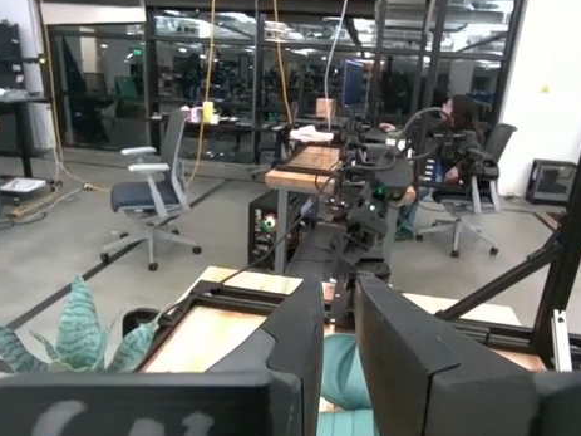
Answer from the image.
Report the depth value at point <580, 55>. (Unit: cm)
approx. 399.0 centimeters

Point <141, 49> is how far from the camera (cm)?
approx. 499.8 centimeters

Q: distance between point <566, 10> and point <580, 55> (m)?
approx. 0.464 meters

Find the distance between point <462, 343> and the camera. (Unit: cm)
approx. 6.7 centimeters

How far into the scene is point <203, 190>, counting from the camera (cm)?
approx. 469.8 centimeters

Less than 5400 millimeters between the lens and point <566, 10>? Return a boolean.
true

